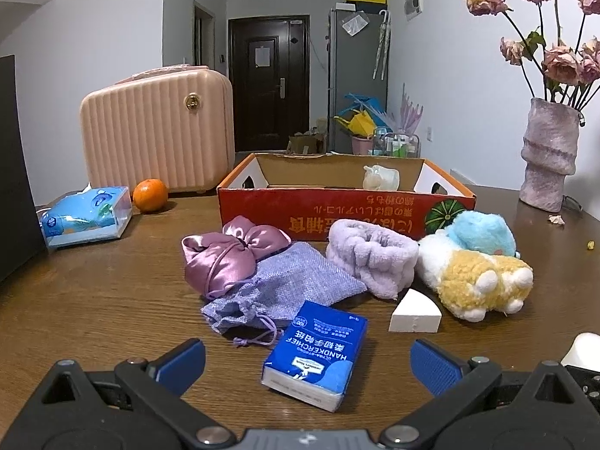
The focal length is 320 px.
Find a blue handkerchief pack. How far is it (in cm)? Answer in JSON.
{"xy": [317, 353], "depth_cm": 21.0}
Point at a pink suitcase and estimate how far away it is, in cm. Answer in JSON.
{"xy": [155, 129], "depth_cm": 50.9}
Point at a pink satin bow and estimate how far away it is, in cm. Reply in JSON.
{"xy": [233, 254], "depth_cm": 28.7}
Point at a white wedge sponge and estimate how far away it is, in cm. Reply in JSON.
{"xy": [414, 314], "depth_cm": 25.8}
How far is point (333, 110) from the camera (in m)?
2.861
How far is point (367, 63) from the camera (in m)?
2.622
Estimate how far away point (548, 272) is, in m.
0.351
